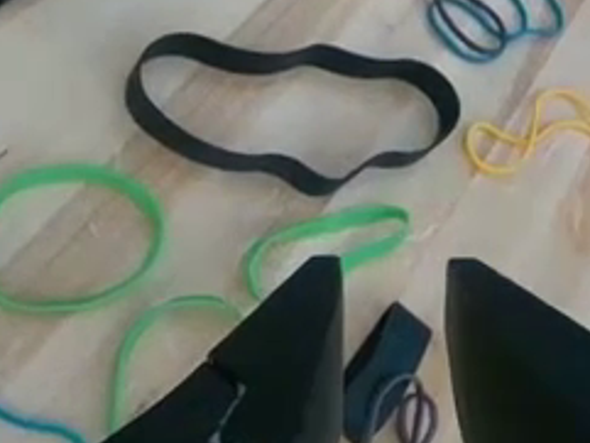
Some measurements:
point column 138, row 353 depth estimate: 0.270 meters
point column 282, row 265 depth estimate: 0.305 meters
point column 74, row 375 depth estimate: 0.259 meters
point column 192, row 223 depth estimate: 0.294 meters
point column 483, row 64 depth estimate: 0.391 meters
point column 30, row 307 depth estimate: 0.261 meters
